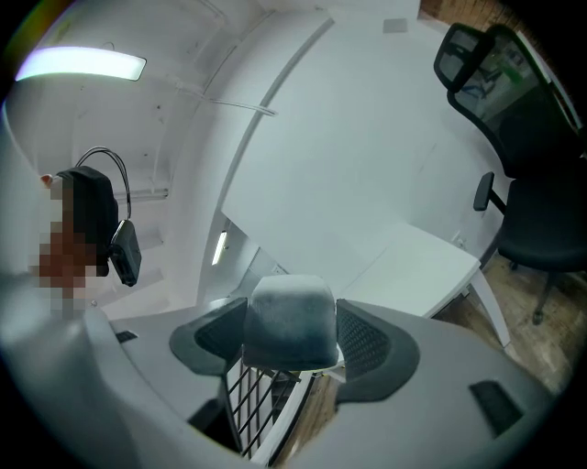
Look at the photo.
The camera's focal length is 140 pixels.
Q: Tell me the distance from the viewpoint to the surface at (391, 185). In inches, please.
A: 30.7 inches.
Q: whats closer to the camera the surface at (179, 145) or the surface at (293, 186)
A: The surface at (293, 186).
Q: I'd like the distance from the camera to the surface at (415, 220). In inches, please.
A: 29.8 inches.
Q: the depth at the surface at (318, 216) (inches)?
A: 40.8 inches.
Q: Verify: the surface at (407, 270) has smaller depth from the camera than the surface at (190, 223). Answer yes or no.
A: Yes.
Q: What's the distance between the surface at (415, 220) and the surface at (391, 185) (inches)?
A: 11.5 inches.
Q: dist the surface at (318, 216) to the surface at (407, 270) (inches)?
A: 26.8 inches.
